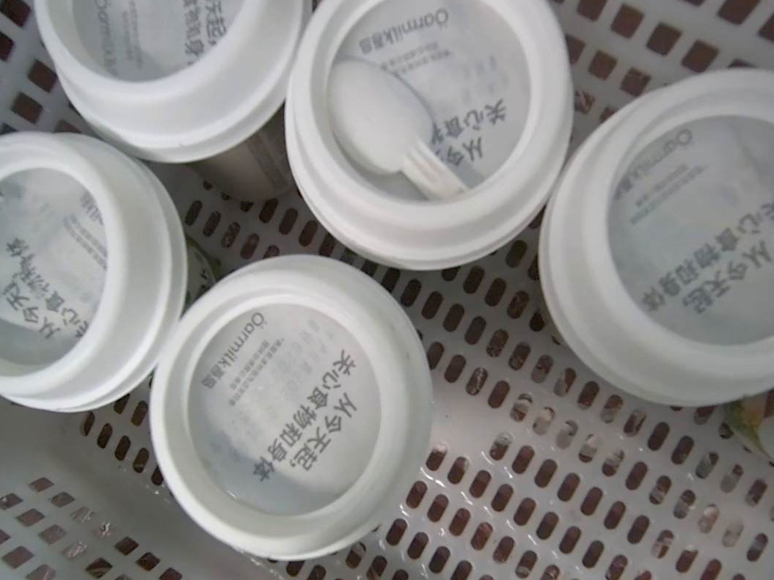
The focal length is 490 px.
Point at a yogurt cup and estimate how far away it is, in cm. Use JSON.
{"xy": [290, 388], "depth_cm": 12.8}
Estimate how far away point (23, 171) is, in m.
0.133
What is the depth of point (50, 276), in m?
0.137
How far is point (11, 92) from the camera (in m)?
0.147
